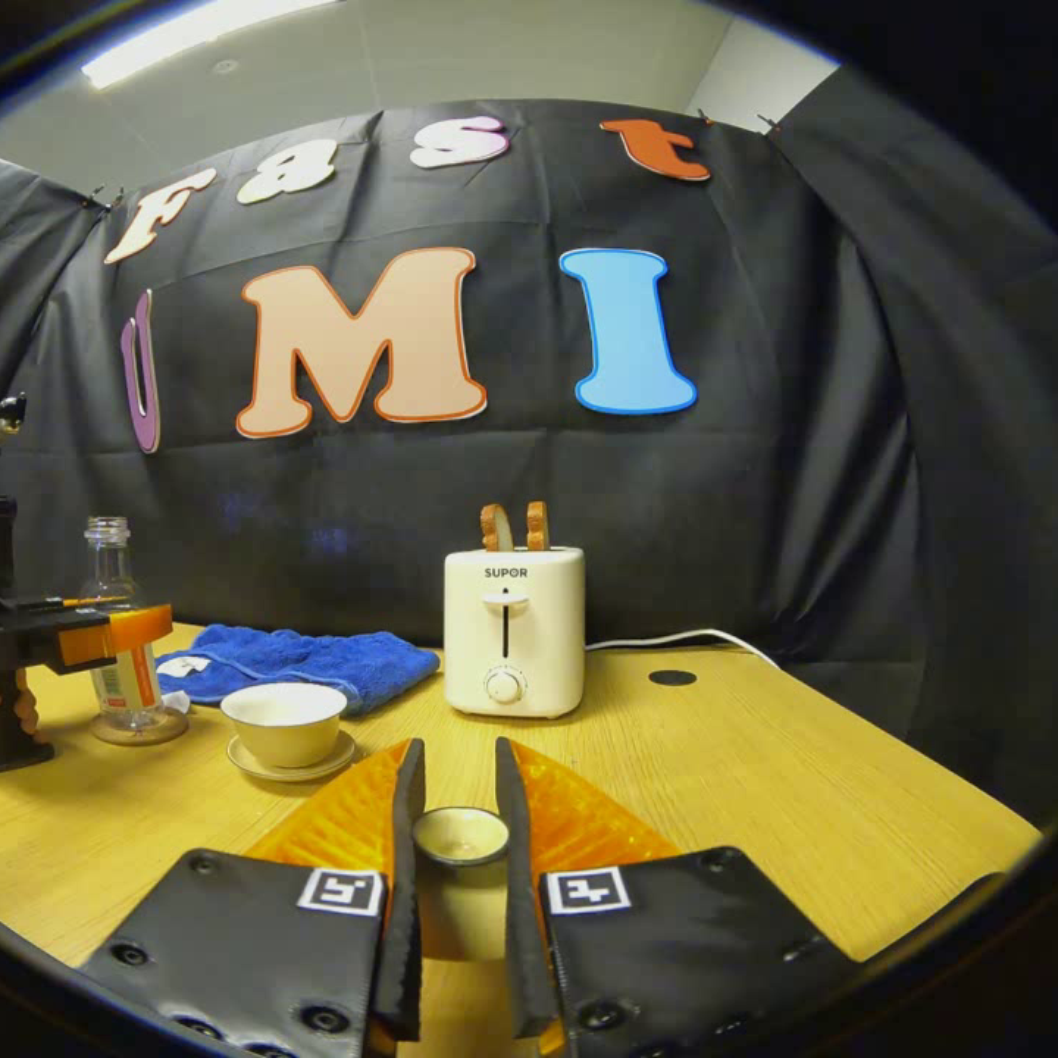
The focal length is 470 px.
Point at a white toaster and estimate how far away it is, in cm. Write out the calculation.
Position in the image: (513, 589)
Endpoints: (444, 632), (584, 632)
Size in pixels = 584 - 444 = 140 px
Real size ≈ 12.9 cm
Distance = focal length * real size / size in pixels = 470 * 12.9 / 140 = 43.3 cm
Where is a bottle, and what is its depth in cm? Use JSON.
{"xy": [128, 692], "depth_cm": 30.3}
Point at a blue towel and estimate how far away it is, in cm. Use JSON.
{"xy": [369, 666], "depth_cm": 45.9}
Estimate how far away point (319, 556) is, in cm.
68.9
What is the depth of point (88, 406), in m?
0.74
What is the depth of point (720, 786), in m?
0.24
